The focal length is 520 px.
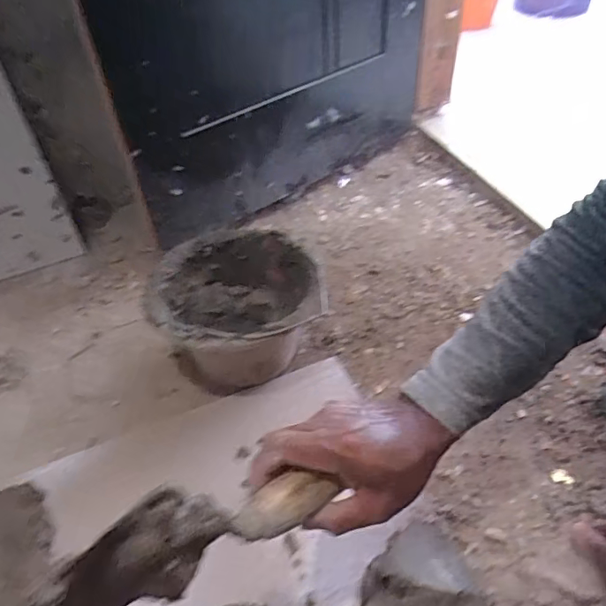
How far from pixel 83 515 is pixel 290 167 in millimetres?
750

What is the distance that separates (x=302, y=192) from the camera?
1153mm

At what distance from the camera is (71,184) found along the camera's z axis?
3.698ft

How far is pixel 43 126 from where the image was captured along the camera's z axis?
1.041 metres

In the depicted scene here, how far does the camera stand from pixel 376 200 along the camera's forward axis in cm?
114.1

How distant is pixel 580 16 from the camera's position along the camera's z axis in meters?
1.847

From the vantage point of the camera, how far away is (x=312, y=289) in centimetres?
76.8

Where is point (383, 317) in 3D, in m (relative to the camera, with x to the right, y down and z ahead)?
(0.140, 0.025, 0.893)

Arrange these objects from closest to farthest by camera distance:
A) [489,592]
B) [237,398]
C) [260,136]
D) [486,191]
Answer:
1. [489,592]
2. [237,398]
3. [260,136]
4. [486,191]

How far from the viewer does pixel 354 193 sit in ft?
3.845

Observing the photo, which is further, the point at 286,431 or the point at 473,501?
the point at 473,501

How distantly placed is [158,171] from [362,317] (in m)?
0.439

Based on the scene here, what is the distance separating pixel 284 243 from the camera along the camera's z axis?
808 mm

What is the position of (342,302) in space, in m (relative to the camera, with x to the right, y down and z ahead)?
(0.070, -0.001, 0.923)

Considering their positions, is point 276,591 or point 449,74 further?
point 449,74

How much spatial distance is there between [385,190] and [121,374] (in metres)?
0.693

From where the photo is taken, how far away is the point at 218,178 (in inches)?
38.82

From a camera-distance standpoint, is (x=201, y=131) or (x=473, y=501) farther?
(x=201, y=131)

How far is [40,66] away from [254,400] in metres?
0.734

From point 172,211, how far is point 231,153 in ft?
0.511

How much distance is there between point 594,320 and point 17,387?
0.828 metres

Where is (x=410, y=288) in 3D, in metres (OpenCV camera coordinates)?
(0.195, -0.026, 0.936)

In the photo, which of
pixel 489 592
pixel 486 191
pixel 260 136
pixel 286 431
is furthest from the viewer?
pixel 486 191
